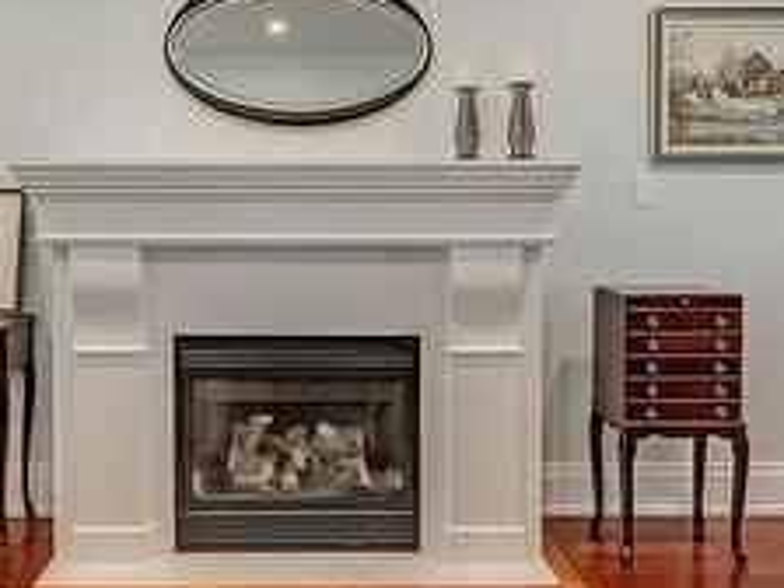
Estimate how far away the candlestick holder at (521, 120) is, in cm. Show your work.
Edge pixels: (521, 80), (521, 160)
Physical span ≈ 26.3 cm
Span in the image = 160 - 80 = 80 px
Focal length ≈ 1100 px
Distance from the camera = focal length · physical span / span in the image = 1100 · 26.3 / 80 = 361.6 cm
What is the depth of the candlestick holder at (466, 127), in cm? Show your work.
Edge pixels: (467, 84), (467, 161)
Physical span ≈ 25.7 cm
Span in the image = 161 - 84 = 77 px
Distance from the camera = focal length · physical span / span in the image = 1100 · 25.7 / 77 = 367.1 cm
